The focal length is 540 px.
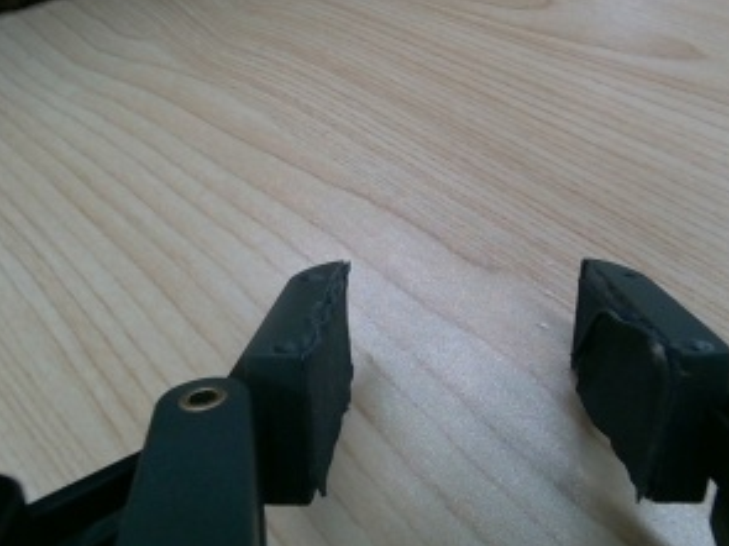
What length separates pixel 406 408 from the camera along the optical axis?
137 millimetres

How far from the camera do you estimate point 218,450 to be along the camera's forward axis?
0.200 ft

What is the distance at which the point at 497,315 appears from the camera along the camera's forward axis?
0.151 m

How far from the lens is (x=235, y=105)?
0.240 meters

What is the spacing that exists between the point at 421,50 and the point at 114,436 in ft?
0.659

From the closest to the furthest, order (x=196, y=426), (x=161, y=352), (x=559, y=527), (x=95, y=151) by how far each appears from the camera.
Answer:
(x=196, y=426) → (x=559, y=527) → (x=161, y=352) → (x=95, y=151)

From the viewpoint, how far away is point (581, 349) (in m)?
0.098

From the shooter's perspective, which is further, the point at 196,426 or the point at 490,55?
the point at 490,55

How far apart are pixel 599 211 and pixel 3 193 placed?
22.3 cm

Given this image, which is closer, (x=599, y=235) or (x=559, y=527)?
(x=559, y=527)

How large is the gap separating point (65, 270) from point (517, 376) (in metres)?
0.152

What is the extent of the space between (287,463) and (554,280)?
0.350ft

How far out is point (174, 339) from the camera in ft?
0.543

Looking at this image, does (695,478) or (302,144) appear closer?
(695,478)

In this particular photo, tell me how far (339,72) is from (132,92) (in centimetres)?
9.7

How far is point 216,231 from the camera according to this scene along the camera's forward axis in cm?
19.2

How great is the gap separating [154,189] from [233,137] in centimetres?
3.8

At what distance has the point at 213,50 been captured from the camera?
273mm

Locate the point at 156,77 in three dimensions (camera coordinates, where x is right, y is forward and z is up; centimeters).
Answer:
(-9.7, 26.4, 9.2)

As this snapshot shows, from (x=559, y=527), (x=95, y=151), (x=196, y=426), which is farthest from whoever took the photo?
(x=95, y=151)

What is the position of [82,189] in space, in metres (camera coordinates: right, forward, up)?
(-0.107, 0.218, 0.032)

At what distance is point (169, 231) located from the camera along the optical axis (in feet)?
0.641

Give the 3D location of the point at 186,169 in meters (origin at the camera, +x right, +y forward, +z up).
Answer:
(-0.068, 0.216, 0.040)
